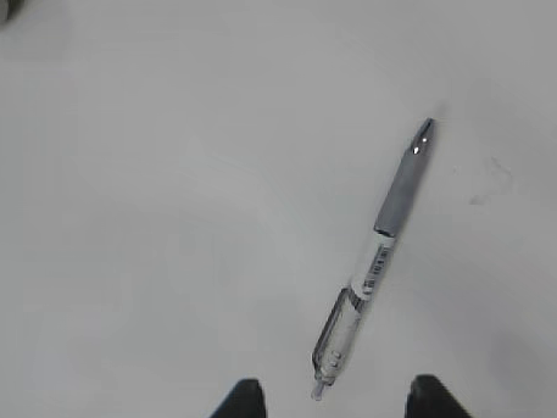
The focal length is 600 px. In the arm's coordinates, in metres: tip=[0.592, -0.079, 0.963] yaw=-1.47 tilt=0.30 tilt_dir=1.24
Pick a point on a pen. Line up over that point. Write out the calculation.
Pen: pixel (368, 272)
Spot straight below the gripper: (425, 215)
Gap right in the image ≈ -0.025 m
Gap up in the image ≈ -0.027 m
Image right, in the arm's axes = (cos(yaw), sin(yaw)) = (cos(-1.47), sin(-1.47)) = (0.101, -0.995)
Image up, in the arm's axes = (-sin(yaw), cos(yaw)) = (0.995, 0.101)
Move = gap right × image right + gap up × image up = -0.025 × (0.101, -0.995) + (-0.027) × (0.995, 0.101) = (-0.029, 0.022) m
New position = tip + move = (0.592, -0.079) + (-0.029, 0.022) = (0.563, -0.057) m
Distance to move = √((-0.029)² + 0.022²) = 0.036 m
Lined up before moving (within 0.02 m)? 0.036 ≥ 0.02, so no
